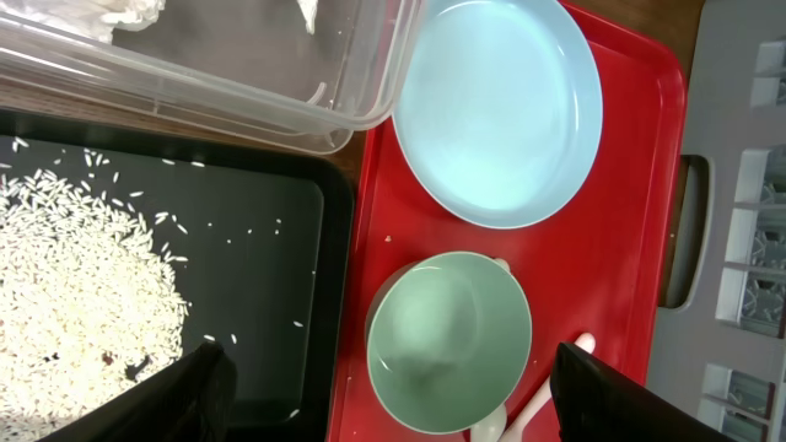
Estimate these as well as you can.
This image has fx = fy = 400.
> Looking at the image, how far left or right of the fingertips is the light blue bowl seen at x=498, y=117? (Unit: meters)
0.081 to the right
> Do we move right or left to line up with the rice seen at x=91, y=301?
left
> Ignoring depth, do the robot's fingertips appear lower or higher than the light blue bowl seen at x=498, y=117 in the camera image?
Lower.
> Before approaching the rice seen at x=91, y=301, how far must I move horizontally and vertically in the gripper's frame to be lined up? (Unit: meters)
0.171 to the left, then 0.066 down
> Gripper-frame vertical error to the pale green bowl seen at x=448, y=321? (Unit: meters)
0.129 down
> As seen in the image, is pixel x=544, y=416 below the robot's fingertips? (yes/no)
Yes.
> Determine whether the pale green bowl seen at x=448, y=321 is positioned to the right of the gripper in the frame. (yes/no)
Yes.
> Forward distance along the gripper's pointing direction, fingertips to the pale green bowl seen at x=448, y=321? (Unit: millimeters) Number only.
169
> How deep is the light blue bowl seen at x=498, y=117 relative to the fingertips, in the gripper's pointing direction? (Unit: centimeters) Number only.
24.4
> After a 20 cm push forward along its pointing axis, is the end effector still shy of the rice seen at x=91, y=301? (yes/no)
No.
